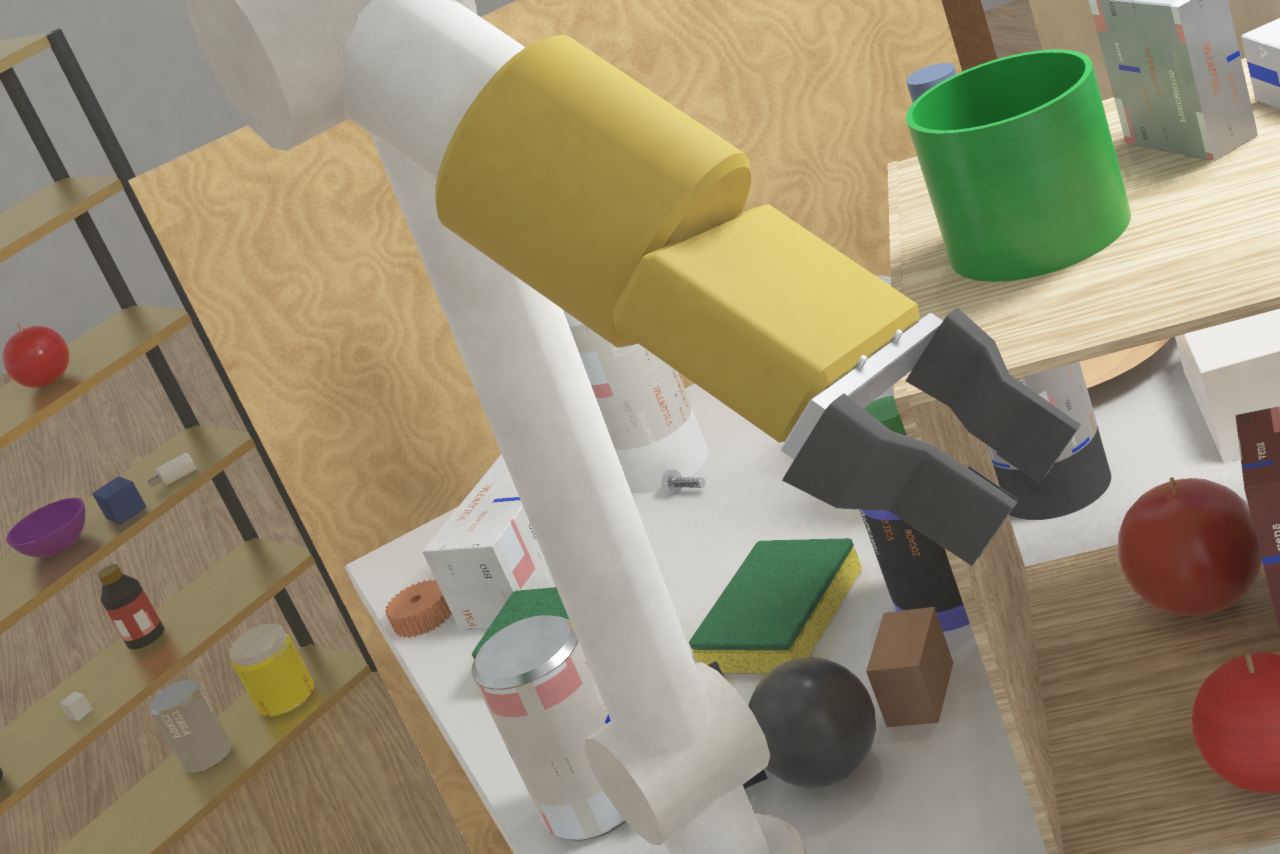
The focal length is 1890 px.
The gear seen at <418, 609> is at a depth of 138.7 cm.
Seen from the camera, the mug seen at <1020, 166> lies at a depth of 84.8 cm.
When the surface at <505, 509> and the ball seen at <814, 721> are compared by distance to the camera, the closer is the ball seen at <814, 721>.
